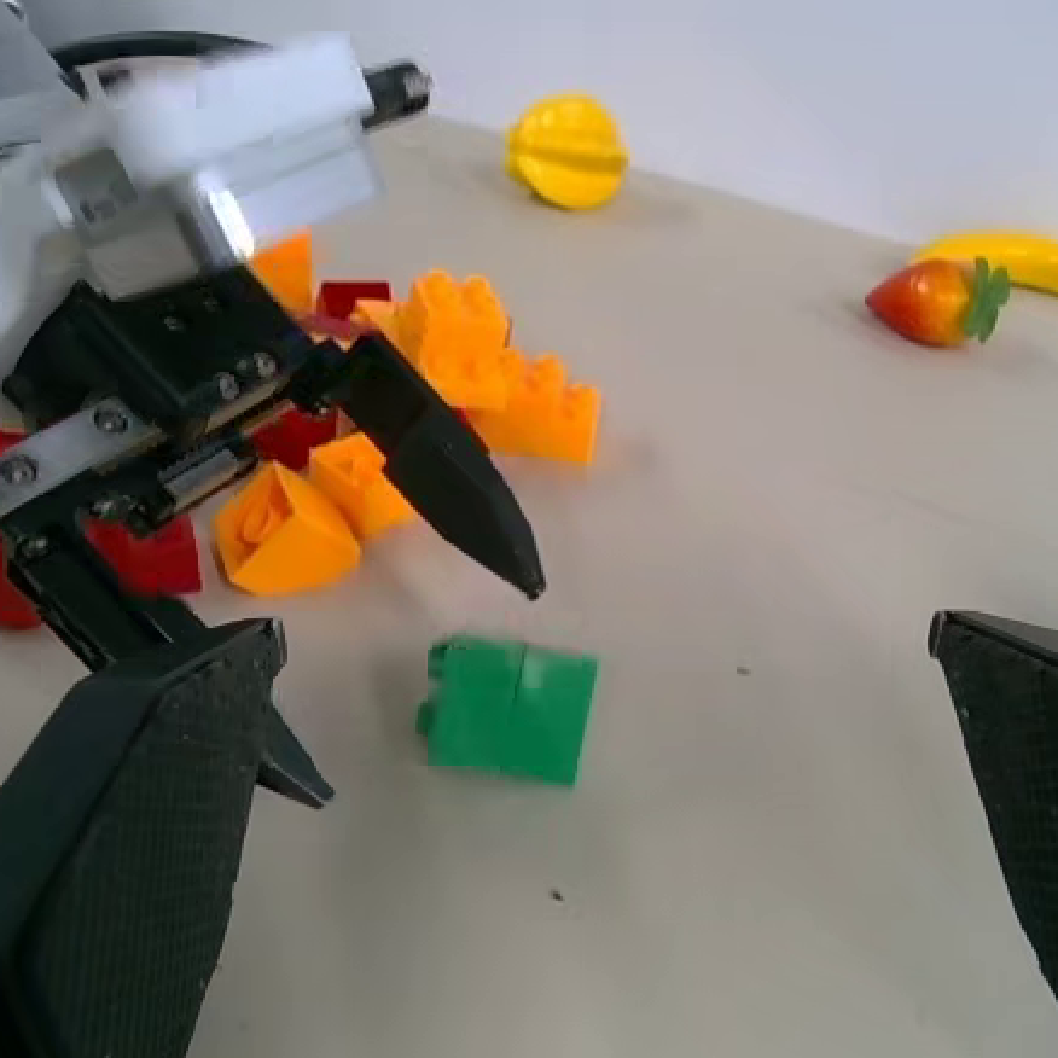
From the lens, the green block at pixel [510, 704] is about 22.5 centimeters away.
The real width of the green block at pixel [510, 704] is roughly 3.7 centimeters.
